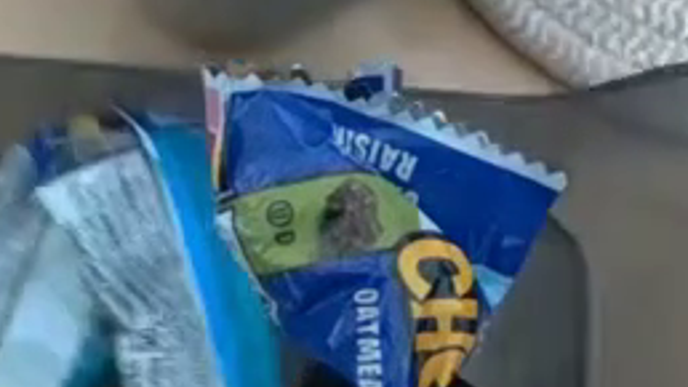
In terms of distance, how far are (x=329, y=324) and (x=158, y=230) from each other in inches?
2.72

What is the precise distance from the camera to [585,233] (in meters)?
0.214

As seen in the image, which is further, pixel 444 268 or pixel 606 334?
pixel 606 334

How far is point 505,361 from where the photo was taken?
0.205 metres

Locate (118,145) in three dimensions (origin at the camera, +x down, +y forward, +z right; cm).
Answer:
(-0.8, 15.3, -4.0)

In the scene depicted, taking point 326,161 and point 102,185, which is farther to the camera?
point 102,185

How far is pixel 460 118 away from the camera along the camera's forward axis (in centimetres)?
21.5

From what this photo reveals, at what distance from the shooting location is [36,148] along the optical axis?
6.22 inches

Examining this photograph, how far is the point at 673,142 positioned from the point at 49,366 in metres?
0.158

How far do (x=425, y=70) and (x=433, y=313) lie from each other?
0.438 feet

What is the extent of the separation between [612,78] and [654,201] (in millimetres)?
32

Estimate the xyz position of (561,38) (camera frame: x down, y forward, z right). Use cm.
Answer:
(-3.8, 21.9, 5.3)

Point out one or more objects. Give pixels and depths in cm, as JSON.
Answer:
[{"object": "blue bar", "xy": [369, 254], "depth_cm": 9.2}]

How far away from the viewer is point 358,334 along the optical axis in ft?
0.292

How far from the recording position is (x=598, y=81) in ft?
0.722

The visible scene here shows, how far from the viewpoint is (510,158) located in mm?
98

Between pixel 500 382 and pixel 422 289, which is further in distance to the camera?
pixel 500 382

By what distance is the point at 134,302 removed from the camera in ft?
0.496
